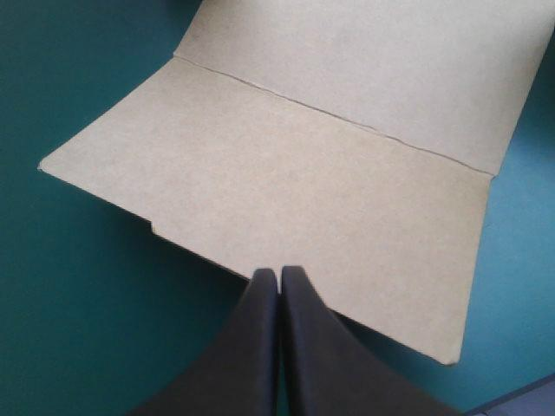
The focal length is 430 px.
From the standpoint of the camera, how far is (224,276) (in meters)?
0.200

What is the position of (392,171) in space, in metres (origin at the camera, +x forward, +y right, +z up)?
(0.195, 0.054, 0.007)

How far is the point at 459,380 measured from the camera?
0.177 meters

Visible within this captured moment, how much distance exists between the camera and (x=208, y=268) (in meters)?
0.202

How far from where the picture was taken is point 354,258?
16.7 cm

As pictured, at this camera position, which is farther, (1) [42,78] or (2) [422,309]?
(1) [42,78]

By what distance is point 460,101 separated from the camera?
0.659 ft

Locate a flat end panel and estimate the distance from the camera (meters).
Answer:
(304, 200), 0.183 meters

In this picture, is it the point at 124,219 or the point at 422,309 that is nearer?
the point at 422,309

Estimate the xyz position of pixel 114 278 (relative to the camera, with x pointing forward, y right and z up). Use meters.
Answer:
(0.208, -0.077, -0.045)

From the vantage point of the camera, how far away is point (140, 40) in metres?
0.234

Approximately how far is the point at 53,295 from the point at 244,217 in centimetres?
11.1

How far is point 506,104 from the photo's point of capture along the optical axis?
7.77 inches

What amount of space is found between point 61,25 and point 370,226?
8.02 inches

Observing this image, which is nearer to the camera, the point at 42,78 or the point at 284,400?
the point at 284,400

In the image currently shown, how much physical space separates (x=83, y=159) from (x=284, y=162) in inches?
3.37

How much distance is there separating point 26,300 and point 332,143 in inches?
6.61

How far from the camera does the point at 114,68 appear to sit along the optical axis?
0.233 meters
